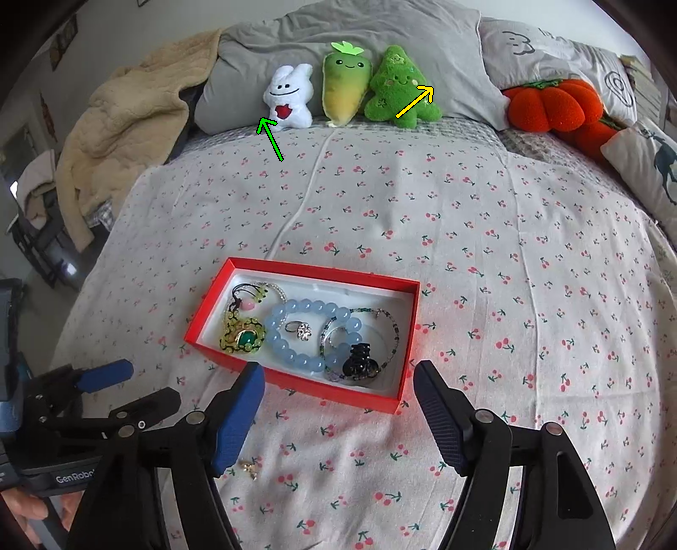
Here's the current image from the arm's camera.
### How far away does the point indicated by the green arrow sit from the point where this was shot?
57.3cm, roughly.

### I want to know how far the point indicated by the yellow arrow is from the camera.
Roughly 43.0cm from the viewpoint.

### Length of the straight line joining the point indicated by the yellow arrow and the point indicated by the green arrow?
My estimate is 44.7cm.

